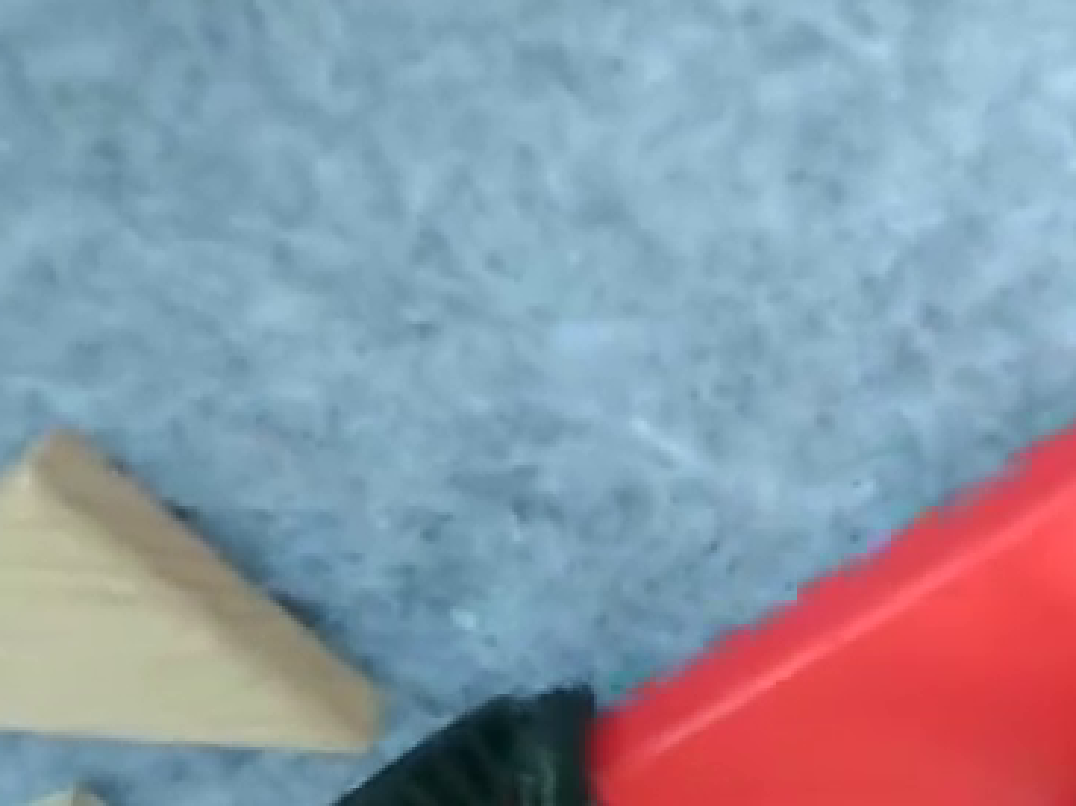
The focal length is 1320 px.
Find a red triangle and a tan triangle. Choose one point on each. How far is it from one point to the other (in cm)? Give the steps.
Red triangle: at (880, 780), depth ≈ 10.9 cm
Tan triangle: at (63, 607), depth ≈ 9.6 cm
Offset across the image ≈ 6.3 cm
Depth offset = 10.9 − 9.6 = 1.3 cm
Distance = √(offset across the image² + depth offset²) = √(6.3² + 1.3²) = 6.4 cm
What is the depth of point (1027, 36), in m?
0.089
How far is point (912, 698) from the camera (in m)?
0.105
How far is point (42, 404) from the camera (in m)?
0.098
